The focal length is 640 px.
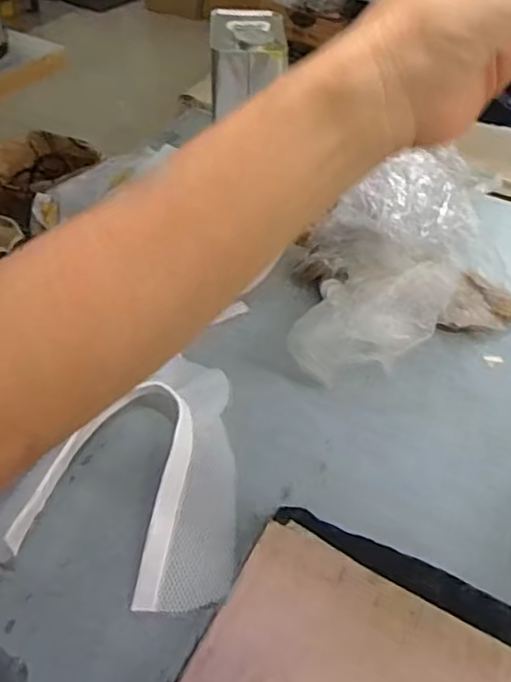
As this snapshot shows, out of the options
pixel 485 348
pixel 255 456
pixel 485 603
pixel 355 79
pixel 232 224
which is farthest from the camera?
pixel 485 348

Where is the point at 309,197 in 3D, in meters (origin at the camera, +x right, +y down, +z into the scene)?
(0.021, -0.055, 0.243)

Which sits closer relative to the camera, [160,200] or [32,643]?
[160,200]

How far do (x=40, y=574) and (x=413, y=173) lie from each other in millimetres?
573

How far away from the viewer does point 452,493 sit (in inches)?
25.23

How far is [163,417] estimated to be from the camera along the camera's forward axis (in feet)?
2.268

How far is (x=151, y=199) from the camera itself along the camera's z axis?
23.4 centimetres

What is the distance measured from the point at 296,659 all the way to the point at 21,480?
310 mm

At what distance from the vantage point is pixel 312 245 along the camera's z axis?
2.802 feet

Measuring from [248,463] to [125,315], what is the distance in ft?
1.457

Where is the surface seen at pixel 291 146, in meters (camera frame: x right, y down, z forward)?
(0.013, -0.071, 0.230)

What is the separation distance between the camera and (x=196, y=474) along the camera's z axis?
2.064 feet

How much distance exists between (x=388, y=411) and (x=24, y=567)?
40.1cm

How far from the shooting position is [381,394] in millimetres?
735

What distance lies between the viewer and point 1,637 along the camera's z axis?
1.798 ft

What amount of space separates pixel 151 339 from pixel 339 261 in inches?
23.34

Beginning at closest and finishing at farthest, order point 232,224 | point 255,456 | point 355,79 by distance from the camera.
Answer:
point 355,79
point 232,224
point 255,456

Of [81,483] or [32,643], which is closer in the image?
[32,643]

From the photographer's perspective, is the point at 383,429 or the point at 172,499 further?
the point at 383,429

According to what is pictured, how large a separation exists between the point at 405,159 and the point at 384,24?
1.813 feet

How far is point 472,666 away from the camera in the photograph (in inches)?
19.26

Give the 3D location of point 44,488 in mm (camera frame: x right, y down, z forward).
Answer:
(-189, 133, 588)

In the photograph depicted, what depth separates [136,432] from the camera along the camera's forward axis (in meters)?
0.686
